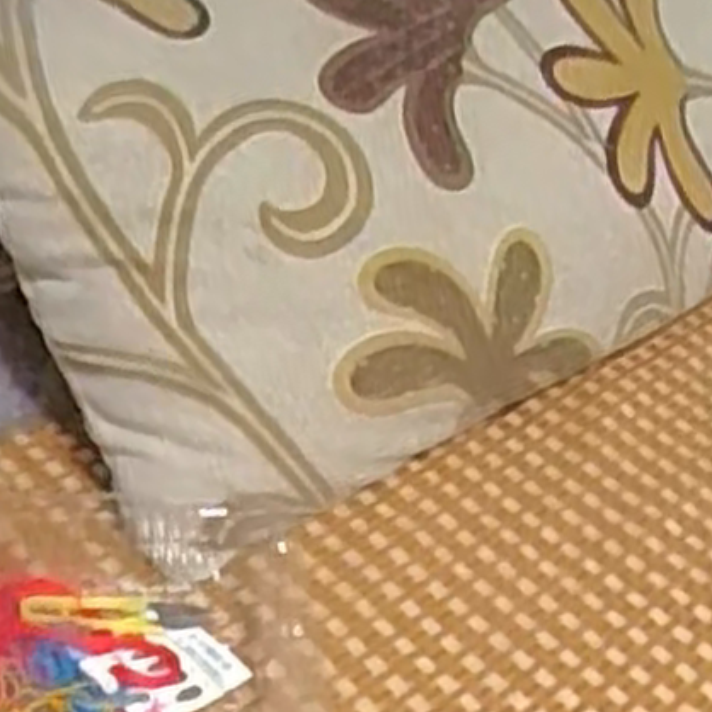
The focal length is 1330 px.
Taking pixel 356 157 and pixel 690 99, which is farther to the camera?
pixel 690 99

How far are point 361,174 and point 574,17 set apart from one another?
0.221 m

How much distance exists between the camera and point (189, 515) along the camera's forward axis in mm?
690

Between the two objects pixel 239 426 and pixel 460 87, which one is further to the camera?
pixel 460 87

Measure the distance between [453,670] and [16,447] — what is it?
0.904ft

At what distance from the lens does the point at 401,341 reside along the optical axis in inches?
28.33

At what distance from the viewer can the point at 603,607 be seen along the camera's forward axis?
690 millimetres

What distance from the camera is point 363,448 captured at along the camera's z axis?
710 mm

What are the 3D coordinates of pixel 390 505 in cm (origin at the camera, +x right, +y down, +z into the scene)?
(2.0, 8.4, 74.2)

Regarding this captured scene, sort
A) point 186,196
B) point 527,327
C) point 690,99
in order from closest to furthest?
point 186,196 → point 527,327 → point 690,99

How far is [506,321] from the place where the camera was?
756 millimetres

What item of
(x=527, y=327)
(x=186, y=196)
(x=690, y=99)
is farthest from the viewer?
(x=690, y=99)

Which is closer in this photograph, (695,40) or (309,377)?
(309,377)

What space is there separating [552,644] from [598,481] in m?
0.132

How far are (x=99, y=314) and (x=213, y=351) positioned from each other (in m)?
0.062

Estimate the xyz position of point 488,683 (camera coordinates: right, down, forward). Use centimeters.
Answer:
(6.5, 16.1, 64.7)

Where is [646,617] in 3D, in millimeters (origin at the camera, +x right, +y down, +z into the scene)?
(152, 137, 685)

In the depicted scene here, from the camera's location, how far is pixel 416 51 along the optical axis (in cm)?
77.0

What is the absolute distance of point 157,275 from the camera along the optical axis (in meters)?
0.677

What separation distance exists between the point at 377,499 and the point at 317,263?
140mm

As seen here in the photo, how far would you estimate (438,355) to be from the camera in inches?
28.95

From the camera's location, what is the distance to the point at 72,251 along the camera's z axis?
684 millimetres

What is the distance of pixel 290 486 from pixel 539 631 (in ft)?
0.490
